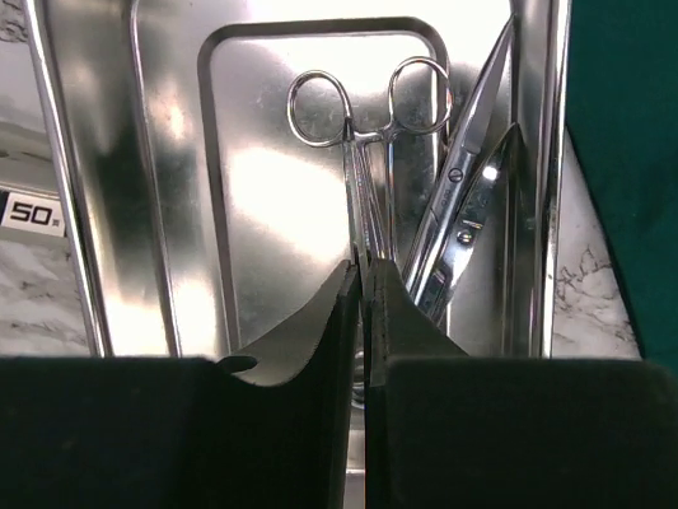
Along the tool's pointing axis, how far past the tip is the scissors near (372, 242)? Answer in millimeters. About 36 mm
